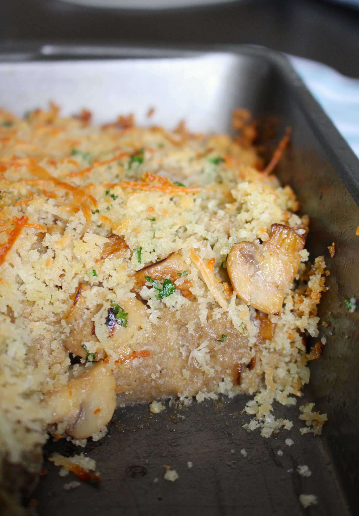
### Quick one: depth of the browned mushroom slice at pixel 266,268?
A) 9.2 inches
B) 6.2 inches
A) 9.2 inches

### Can you estimate how far the loose crumb on pan at pixel 311,419 is from the chopped parsley at pixel 164,288?
A) 5.0 inches
B) 9.2 inches
C) 2.7 inches
D) 1.5 inches
C) 2.7 inches

### Estimate the distance from the camera to the chopped parsley at pixel 164,288.
A) 2.0 inches
B) 9.0 inches
C) 4.2 inches
D) 0.9 inches
B) 9.0 inches

### I need to know if the orange shredded cheese at pixel 153,187 is closer than 18 inches to the camera.
A) No
B) Yes
B) Yes

### How far into the scene is the loose crumb on pan at pixel 311,419, counting from the camera?
A) 14.4 inches
B) 8.9 inches
B) 8.9 inches

### Tell me the distance between the browned mushroom slice at pixel 266,268 and the orange shredded cheese at pixel 153,187.
A) 2.1 inches
B) 1.4 inches
A) 2.1 inches

### Which is the closer of the two, the surface at 89,260 or the surface at 80,178?
A) the surface at 89,260
B) the surface at 80,178
A) the surface at 89,260

### Work out how far the surface at 209,421 is from the surface at 80,178.
A) 2.5 inches
B) 0.8 inches
C) 4.3 inches
D) 1.4 inches
C) 4.3 inches

